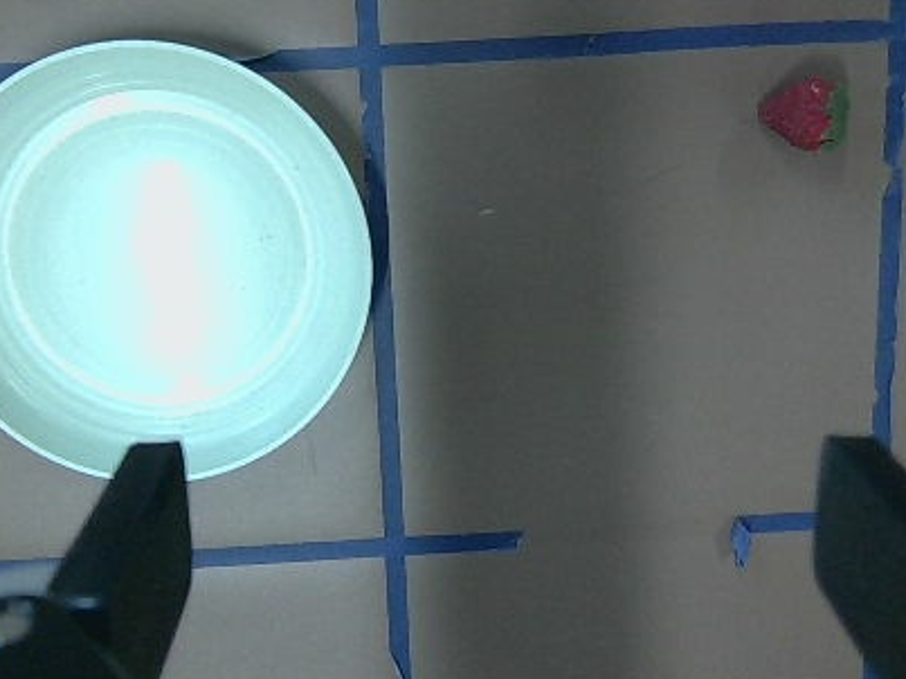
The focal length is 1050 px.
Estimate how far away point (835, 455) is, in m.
0.140
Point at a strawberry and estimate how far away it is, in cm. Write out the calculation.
Pixel: (803, 111)
Endpoints: (758, 113), (846, 113)
Span in pixels = 846 - 758 = 88 px
True span ≈ 3.6 cm
Depth = focal length * true span / span in pixels = 1050 * 3.6 / 88 = 43.0 cm
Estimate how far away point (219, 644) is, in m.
0.522
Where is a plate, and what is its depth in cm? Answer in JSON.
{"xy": [145, 250], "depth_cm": 47.7}
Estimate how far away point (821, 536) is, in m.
0.145
